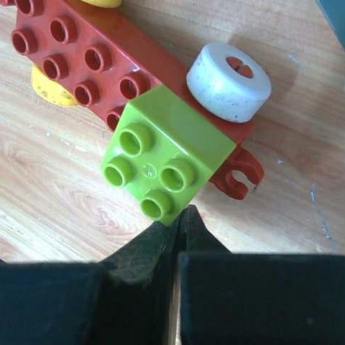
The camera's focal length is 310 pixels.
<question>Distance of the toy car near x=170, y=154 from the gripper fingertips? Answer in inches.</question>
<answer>2.6</answer>
